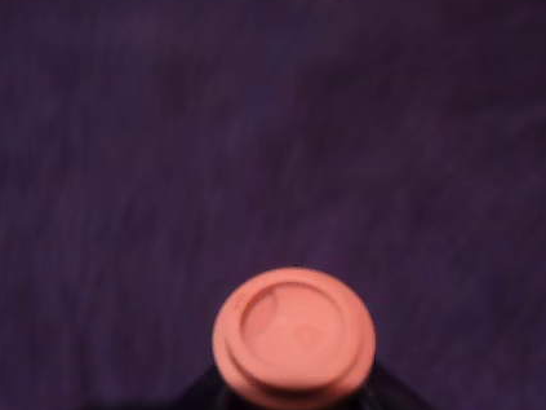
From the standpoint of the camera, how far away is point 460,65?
0.760 feet

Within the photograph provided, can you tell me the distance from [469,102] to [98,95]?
5.29 inches

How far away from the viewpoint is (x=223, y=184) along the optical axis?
18.7 cm

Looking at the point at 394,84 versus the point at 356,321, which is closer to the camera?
the point at 356,321

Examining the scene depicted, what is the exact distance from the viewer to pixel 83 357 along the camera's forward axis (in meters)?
0.148

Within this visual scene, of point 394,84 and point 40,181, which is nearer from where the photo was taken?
point 40,181

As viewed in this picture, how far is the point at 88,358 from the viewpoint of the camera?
14.8cm

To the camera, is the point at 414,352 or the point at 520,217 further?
the point at 520,217

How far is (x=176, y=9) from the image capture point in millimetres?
234

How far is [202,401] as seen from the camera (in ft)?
0.323

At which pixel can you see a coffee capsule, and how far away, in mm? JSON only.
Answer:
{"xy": [294, 336], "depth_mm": 93}

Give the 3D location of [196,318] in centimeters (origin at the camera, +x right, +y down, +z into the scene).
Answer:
(-2.1, 3.1, 15.8)

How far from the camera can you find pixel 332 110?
21.1 centimetres

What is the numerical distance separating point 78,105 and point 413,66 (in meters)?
0.125

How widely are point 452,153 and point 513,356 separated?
7.4 centimetres

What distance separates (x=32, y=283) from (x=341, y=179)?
99 mm

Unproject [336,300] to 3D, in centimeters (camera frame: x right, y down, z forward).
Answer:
(1.1, 1.6, 9.7)

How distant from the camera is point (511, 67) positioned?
9.20 inches
